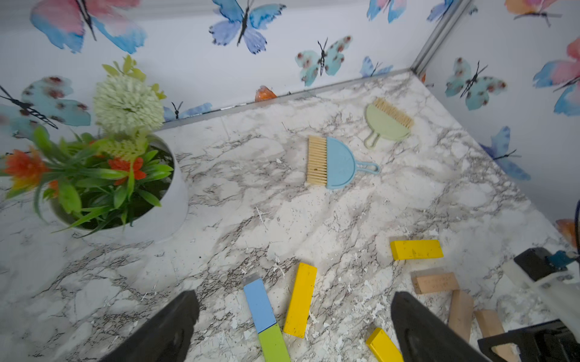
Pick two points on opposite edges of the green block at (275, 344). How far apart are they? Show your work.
Actual span ≈ 3.0 cm
Edges: (262, 349), (284, 342)
Span in pixels = √((284 − 262)² + (349 − 342)²) = 23 px
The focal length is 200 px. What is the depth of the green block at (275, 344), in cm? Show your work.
Distance = focal length × actual span ÷ span in pixels = 200 × 3.0 ÷ 23 = 26.1 cm
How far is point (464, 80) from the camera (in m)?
0.563
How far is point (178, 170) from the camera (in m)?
0.255
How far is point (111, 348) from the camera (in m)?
0.257
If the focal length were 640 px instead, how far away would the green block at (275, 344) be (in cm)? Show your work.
Distance = focal length × actual span ÷ span in pixels = 640 × 3.0 ÷ 23 = 83.5 cm
